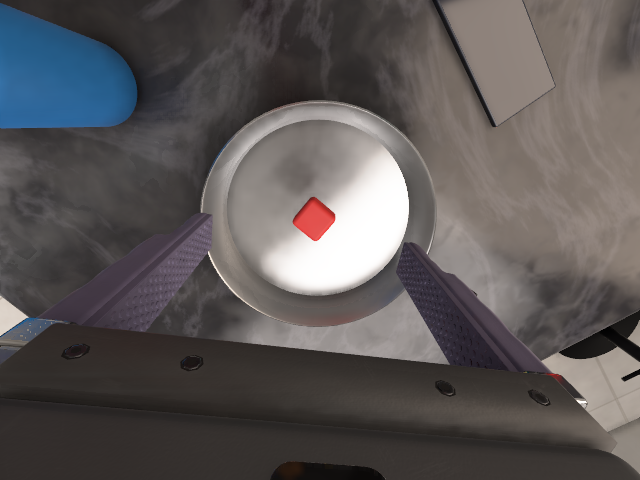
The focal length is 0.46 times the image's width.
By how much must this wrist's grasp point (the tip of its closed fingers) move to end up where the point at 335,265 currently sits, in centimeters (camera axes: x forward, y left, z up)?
(13.7, -2.5, -2.6)

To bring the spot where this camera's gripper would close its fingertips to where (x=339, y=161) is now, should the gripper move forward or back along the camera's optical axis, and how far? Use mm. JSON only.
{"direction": "forward", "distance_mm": 96}

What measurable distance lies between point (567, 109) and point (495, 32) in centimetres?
10.9

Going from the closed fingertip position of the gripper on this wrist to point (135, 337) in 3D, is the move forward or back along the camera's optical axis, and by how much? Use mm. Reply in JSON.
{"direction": "back", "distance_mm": 137}

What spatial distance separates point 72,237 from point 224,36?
0.259m

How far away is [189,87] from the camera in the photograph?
281mm

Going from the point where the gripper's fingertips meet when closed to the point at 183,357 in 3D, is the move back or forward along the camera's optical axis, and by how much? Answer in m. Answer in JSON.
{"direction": "back", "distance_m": 0.140}

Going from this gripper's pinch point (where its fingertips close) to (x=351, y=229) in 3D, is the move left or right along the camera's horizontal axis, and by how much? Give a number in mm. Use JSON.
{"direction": "right", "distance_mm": 42}

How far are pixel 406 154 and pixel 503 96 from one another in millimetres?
108

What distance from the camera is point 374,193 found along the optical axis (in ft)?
1.040

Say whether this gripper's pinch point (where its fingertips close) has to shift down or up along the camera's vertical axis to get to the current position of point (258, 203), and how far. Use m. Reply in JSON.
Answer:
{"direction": "up", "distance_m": 0.041}

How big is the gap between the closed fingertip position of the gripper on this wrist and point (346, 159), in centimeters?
13.1

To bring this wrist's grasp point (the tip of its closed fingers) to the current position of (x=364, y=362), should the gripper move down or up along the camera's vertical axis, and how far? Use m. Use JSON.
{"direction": "down", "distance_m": 0.027}

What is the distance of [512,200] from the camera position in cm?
33.0

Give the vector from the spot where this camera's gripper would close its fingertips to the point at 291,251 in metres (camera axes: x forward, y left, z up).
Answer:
(0.129, 0.024, -0.009)

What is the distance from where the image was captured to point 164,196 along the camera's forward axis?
31.5cm

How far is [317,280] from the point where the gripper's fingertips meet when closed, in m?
0.149

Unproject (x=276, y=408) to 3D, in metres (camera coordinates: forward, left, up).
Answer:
(0.060, 0.009, -0.033)

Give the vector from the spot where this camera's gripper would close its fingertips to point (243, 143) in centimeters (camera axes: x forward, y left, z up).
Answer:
(6.7, 6.1, 9.0)

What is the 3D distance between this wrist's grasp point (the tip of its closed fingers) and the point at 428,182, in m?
0.137
